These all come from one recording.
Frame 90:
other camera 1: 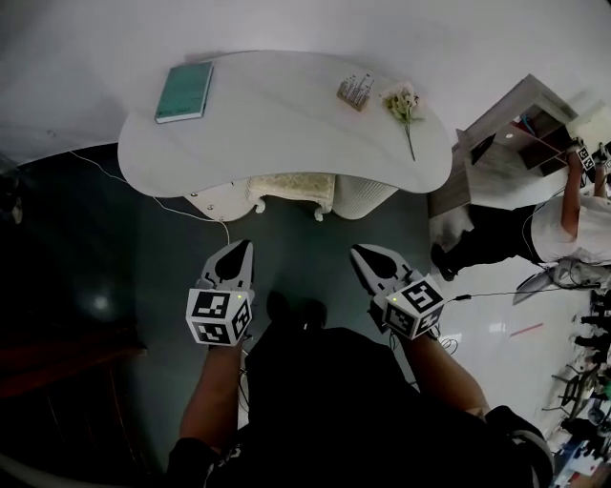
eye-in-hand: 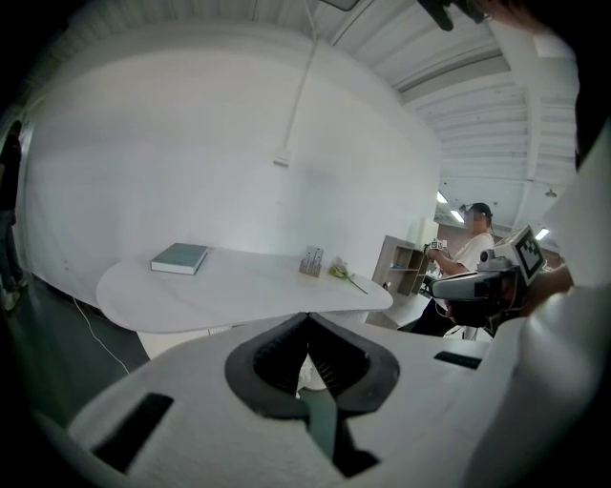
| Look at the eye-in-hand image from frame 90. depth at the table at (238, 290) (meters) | 0.429 |
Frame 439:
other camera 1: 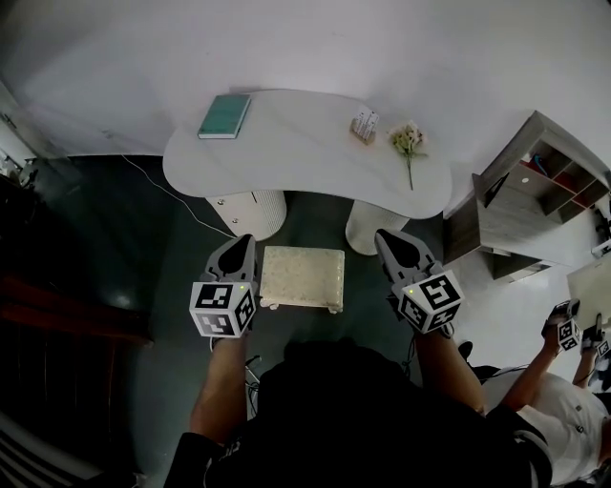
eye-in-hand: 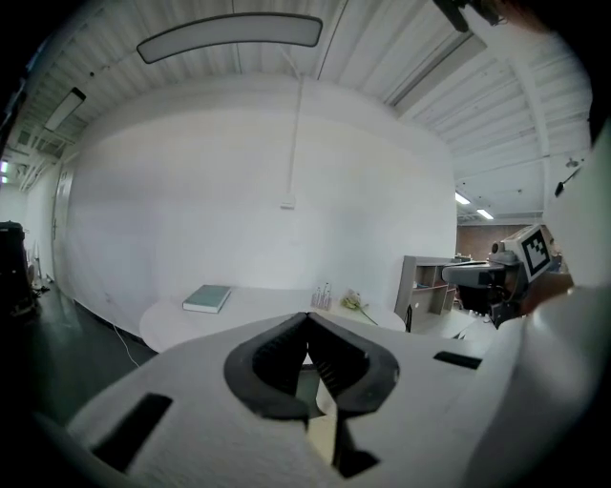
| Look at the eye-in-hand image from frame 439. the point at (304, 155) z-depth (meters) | 0.882 |
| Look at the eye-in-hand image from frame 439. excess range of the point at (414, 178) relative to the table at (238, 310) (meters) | 0.434 |
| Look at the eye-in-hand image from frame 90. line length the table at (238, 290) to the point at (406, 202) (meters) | 1.562 |
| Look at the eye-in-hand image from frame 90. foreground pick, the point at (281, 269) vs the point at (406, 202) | point at (281, 269) |
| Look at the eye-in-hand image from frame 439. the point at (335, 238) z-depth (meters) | 0.932 |
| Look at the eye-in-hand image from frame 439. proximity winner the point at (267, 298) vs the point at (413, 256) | point at (267, 298) |
